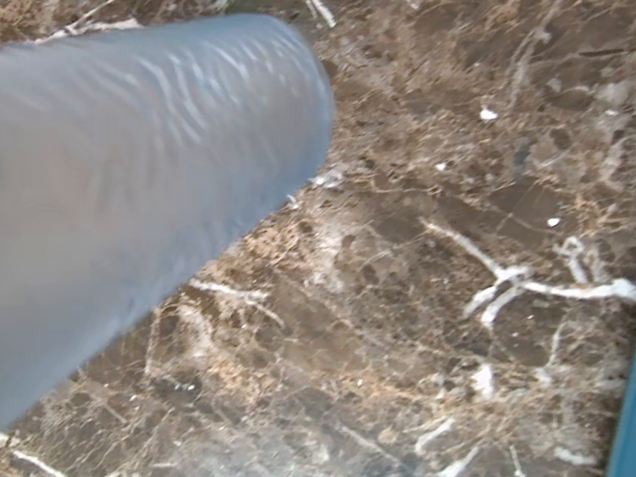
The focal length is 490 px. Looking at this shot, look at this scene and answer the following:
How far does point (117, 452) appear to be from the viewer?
0.924 ft

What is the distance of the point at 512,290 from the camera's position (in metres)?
0.261

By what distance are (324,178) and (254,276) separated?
0.210 ft

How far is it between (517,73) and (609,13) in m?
0.043

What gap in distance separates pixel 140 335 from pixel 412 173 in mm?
179

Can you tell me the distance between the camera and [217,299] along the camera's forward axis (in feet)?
0.919

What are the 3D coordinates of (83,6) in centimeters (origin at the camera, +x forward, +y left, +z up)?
(30.7, 15.9, 14.8)

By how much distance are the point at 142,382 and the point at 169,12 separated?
0.715 feet

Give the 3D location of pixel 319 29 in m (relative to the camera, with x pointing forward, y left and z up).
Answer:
(0.283, 0.002, 0.109)

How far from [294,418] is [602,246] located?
0.165m

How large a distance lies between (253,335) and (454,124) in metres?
0.148

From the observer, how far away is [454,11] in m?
0.275

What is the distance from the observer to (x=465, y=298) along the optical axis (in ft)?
0.865

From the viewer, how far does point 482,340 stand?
0.857ft

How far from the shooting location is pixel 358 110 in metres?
0.277

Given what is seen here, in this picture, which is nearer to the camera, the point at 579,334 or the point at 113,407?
the point at 579,334

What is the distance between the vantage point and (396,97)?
275mm

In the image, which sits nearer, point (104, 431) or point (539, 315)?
point (539, 315)

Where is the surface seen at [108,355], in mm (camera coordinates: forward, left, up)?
(286, 133, -69)

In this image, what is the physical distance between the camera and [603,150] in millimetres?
261
